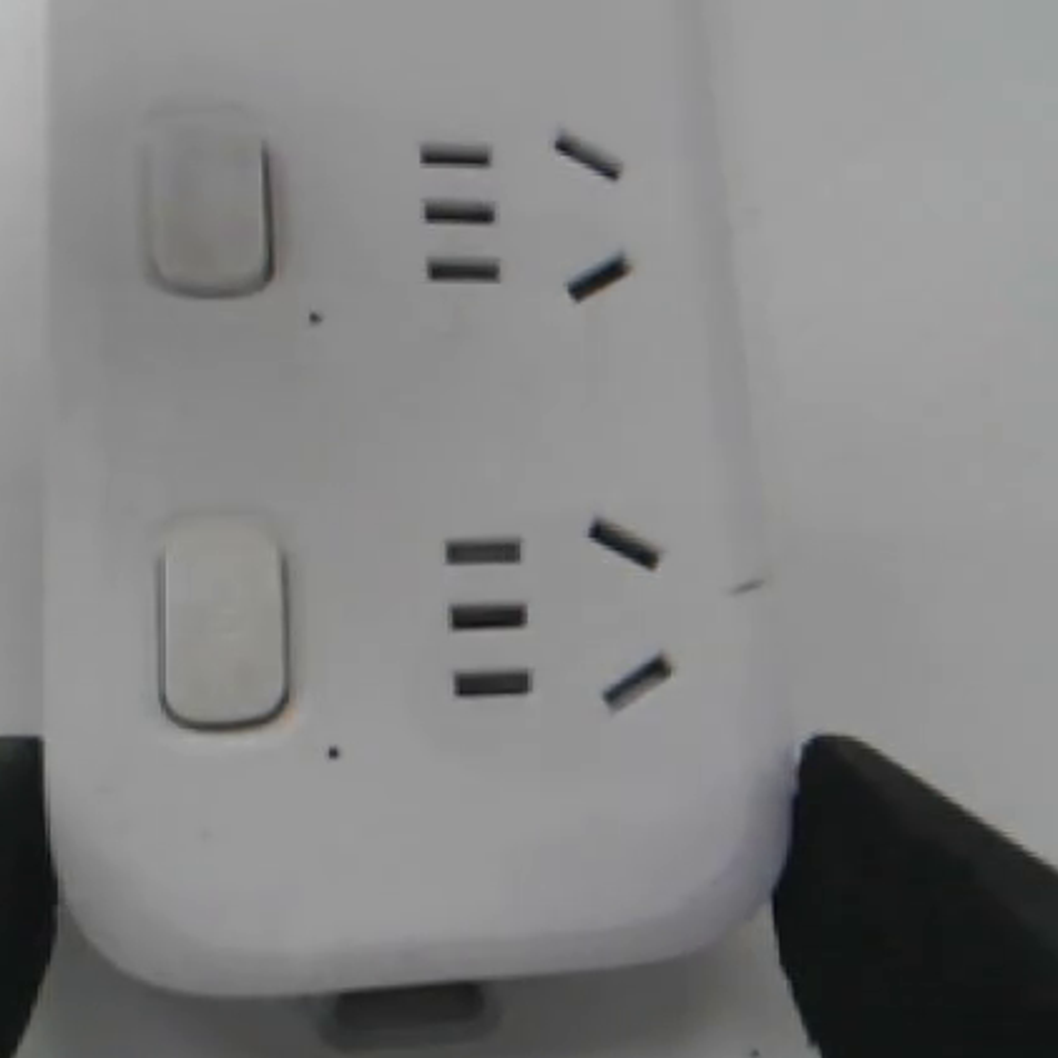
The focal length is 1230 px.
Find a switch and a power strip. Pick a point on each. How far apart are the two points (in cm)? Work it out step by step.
Switch: pixel (222, 584), depth ≈ 11.2 cm
Power strip: pixel (415, 702), depth ≈ 11.2 cm
Offset in the image plane ≈ 2.1 cm
Depth offset = 11.2 - 11.2 = 0.0 cm
Distance = sqrt(offset in the image plane^2 + depth offset^2) = sqrt(2.1^2 + 0.0^2) = 2.1 cm
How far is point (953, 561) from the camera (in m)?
0.16
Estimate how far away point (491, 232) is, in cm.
12.6
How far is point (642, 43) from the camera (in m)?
0.13
